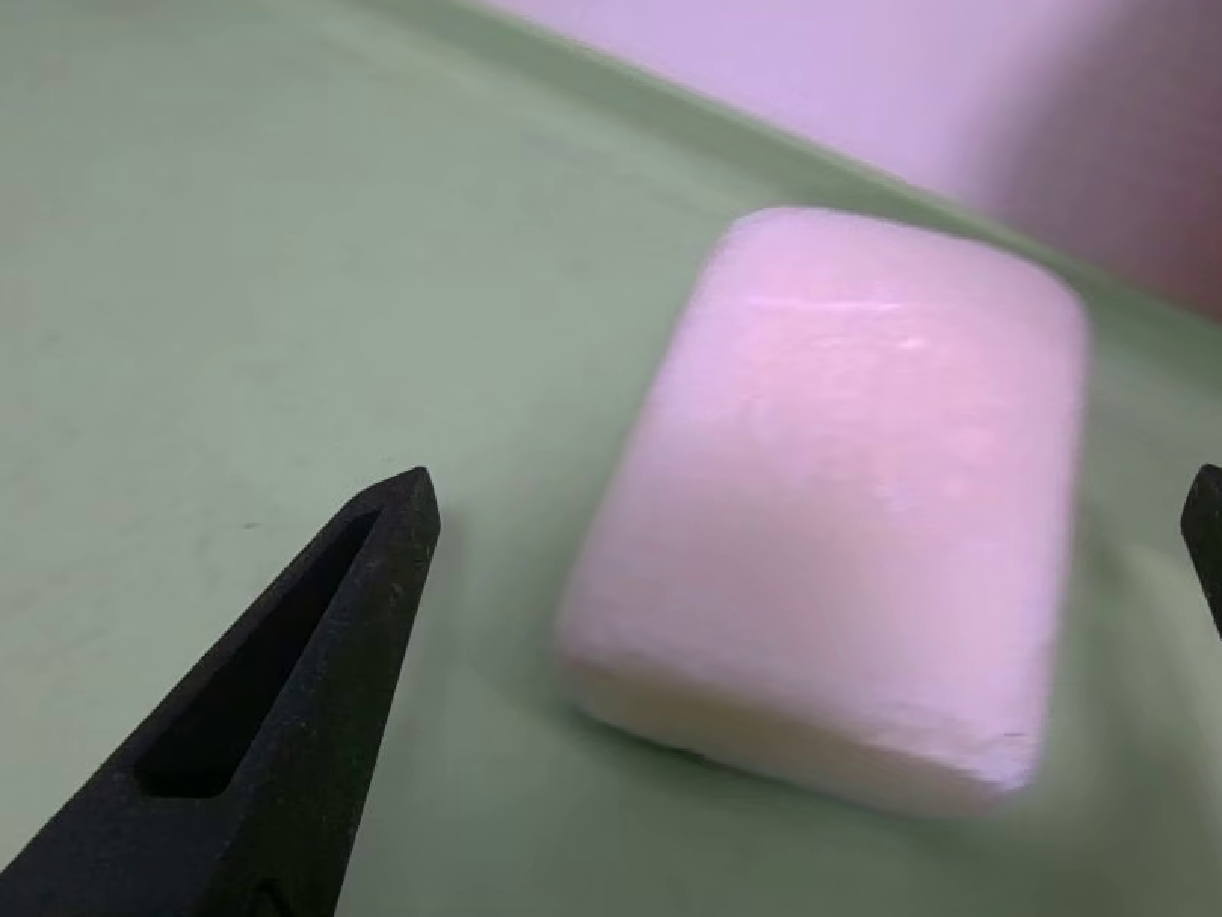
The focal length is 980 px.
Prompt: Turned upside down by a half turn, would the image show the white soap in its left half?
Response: yes

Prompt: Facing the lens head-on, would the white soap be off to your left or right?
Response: left

